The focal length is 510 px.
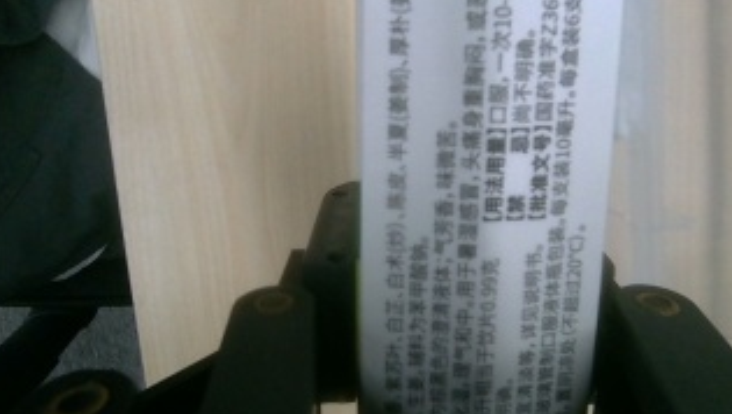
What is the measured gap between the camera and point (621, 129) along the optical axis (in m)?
0.251

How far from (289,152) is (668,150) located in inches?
7.67

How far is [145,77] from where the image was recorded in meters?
0.243

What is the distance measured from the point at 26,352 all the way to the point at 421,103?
51.6 centimetres

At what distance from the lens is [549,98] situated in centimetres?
6.0

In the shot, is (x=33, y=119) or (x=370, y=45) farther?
(x=33, y=119)

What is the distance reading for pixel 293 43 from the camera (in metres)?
0.241

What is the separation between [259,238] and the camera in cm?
25.9

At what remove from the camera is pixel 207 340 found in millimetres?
269

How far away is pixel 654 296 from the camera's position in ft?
0.239

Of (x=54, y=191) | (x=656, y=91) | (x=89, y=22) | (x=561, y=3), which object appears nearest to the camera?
(x=561, y=3)

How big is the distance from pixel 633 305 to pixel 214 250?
22.1cm

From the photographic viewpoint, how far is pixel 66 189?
333mm

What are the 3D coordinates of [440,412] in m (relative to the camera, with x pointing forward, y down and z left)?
(0.070, 0.028, -0.010)

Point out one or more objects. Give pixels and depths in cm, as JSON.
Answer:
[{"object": "carton", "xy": [493, 117], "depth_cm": 6.0}]

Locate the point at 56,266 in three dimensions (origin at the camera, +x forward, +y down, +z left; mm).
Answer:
(359, 41, 214)

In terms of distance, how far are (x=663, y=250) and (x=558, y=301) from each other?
23.9 cm

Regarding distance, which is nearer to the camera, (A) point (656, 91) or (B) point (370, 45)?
(B) point (370, 45)
